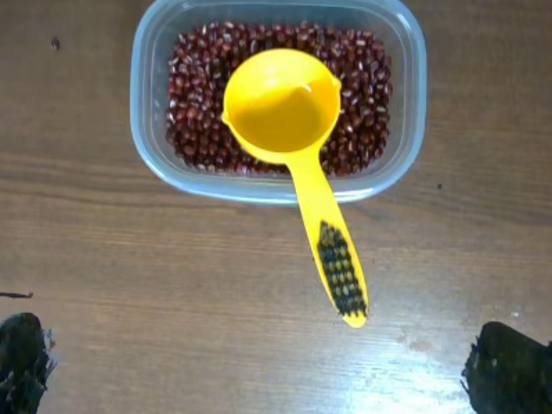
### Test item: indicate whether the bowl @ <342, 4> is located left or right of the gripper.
The bowl @ <342, 4>? right.

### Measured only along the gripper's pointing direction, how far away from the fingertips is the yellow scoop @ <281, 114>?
Still 17.6 centimetres.

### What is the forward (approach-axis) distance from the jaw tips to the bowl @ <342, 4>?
Approximately 19.4 centimetres.

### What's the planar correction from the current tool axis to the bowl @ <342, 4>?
You'd move 4.3 centimetres to the right and 5.5 centimetres up.

